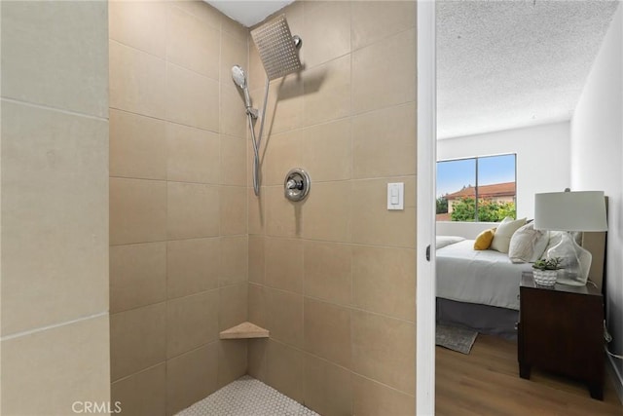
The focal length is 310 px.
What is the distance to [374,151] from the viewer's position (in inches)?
53.4

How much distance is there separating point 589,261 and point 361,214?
184 centimetres

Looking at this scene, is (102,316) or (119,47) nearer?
(102,316)

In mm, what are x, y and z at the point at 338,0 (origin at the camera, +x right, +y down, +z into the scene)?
(129, -1003, 1476)

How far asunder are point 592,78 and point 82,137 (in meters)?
4.11

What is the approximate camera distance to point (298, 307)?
1.65m

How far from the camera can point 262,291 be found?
1.83 meters

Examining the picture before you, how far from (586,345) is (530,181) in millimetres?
4182

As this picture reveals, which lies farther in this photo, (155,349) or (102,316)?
(155,349)

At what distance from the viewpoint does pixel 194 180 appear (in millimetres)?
1615

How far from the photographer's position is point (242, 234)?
6.13ft

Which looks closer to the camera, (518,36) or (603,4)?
(603,4)

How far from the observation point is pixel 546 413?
1703mm

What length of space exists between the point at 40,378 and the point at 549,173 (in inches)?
253

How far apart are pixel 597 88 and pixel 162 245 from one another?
3742 mm

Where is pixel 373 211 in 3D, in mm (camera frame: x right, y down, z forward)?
(277, 17, 1365)

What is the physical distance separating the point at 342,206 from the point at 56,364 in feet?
3.90

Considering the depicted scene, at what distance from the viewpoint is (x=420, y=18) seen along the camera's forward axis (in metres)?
1.22

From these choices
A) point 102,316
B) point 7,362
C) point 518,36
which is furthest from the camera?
point 518,36

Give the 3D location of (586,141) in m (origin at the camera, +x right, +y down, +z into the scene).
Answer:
(2.98, -0.72, 3.30)

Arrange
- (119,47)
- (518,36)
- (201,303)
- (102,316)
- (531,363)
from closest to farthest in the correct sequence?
(102,316)
(119,47)
(201,303)
(531,363)
(518,36)

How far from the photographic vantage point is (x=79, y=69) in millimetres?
429

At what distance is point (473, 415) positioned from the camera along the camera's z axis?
168 cm
